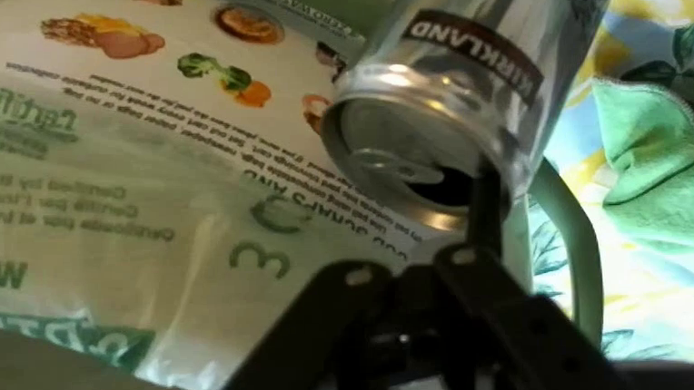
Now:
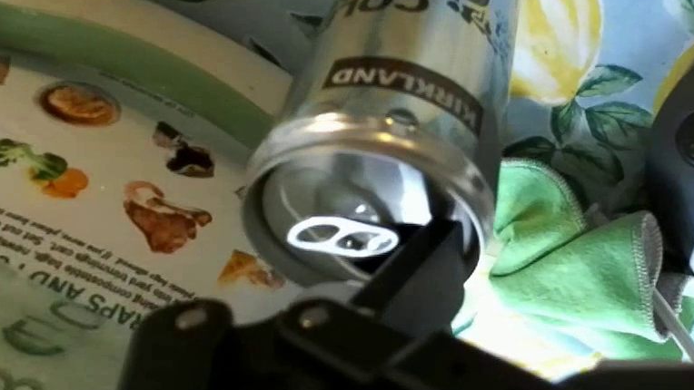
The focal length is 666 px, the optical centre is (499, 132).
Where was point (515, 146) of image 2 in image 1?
[636, 71]
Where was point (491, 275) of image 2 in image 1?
[606, 204]
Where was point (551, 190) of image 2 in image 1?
[674, 114]
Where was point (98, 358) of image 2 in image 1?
[325, 240]
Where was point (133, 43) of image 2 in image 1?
out of view
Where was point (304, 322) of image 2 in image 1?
on the gripper
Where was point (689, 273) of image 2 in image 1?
out of view
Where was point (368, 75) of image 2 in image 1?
moved
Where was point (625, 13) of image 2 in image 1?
out of view
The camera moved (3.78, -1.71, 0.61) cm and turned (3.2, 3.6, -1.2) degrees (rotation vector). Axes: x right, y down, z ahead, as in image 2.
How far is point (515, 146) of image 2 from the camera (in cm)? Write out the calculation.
In image 1: (636, 71)
Lens distortion: small
Without the rotation = (636, 71) rotated by (-3.2, -3.6, 1.2) degrees = (593, 111)
Disparity in x = 593 − 515 = 78 px
Pixels from centre = 593 − 499 = 94 px
Depth = (focal length × move right − pixels from centre × move ahead) / disparity = (666 × 3.78 − 94 × 0.61) / 78 = (2517.48 − 57.34) / 78 = 2460.14 / 78 = 31.5 cm
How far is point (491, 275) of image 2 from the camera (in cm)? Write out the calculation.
In image 1: (606, 204)
Lens distortion: small
Without the rotation = (606, 204) rotated by (-3.2, -3.6, 1.2) degrees = (562, 243)
Disparity in x = 562 − 491 = 71 px
Pixels from centre = 562 − 499 = 63 px
Depth = (focal length × move right − pixels from centre × move ahead) / disparity = (666 × 3.78 − 63 × 0.61) / 71 = (2517.48 − 38.43) / 71 = 2479.05 / 71 = 34.9 cm
